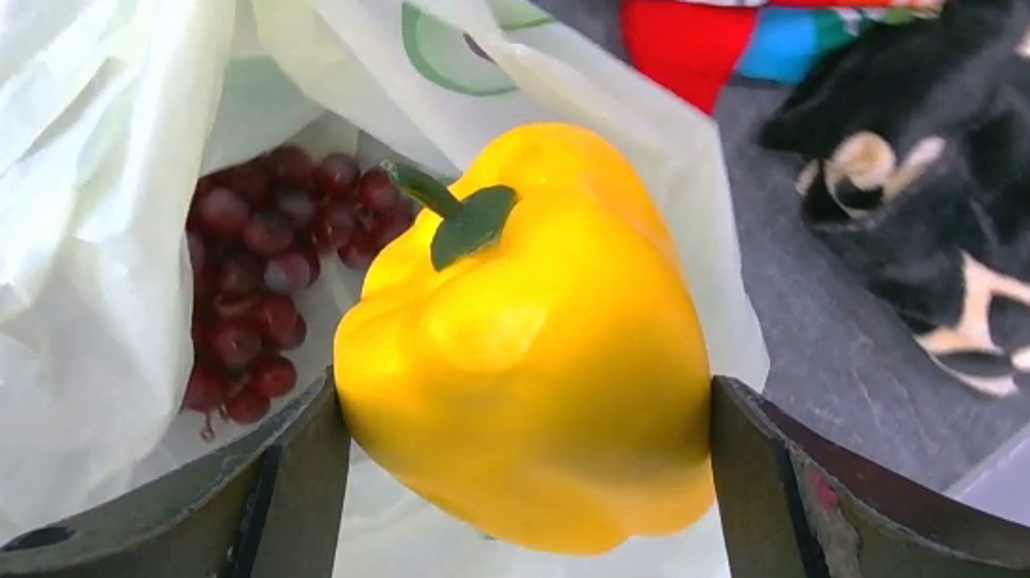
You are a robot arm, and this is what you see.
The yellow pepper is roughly 2.7in across.
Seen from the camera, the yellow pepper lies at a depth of 4.8in.
